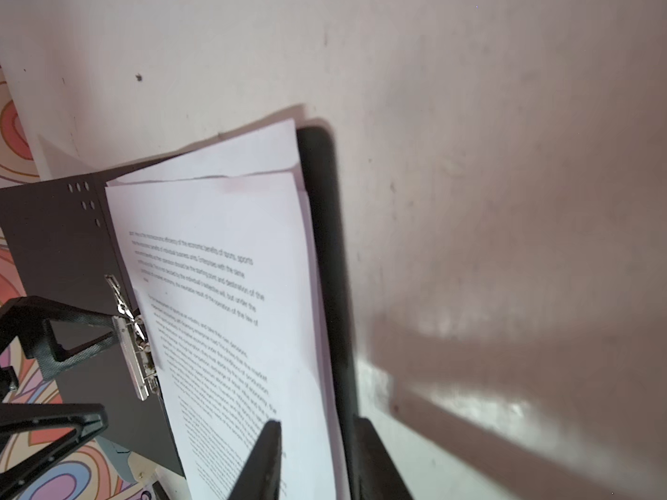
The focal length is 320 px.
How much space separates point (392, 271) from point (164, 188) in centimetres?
13.0

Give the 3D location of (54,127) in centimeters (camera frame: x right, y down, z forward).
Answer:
(-28.2, -11.6, 30.5)

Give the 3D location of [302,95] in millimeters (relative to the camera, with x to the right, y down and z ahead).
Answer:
(-9, -39, 86)

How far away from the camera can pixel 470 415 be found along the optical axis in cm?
8.0

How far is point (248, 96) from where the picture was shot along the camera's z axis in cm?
10.0

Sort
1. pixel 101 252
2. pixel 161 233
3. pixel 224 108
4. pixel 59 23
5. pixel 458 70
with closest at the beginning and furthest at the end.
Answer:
pixel 458 70 < pixel 224 108 < pixel 161 233 < pixel 59 23 < pixel 101 252

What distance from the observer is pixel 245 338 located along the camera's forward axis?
0.141 meters

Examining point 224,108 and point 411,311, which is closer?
point 411,311

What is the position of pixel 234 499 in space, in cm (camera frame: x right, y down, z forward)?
(-2.0, 4.8, 6.3)

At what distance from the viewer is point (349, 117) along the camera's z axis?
7.8cm

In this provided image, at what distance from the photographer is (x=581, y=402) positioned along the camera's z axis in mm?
63

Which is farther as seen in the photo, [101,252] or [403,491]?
[101,252]

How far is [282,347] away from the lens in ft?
0.403

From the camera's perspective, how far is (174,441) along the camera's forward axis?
0.306 meters

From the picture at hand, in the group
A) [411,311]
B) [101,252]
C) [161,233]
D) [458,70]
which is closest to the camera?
[458,70]

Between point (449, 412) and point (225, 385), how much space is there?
12.9 cm

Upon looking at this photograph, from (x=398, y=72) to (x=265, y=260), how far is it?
0.072m

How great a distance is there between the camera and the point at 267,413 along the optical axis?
145mm

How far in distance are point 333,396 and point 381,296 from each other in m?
0.046

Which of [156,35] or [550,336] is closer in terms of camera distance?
[550,336]

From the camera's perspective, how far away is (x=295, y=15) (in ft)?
0.262

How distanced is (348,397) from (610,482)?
0.223ft

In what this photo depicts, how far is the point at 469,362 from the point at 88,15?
0.240 m
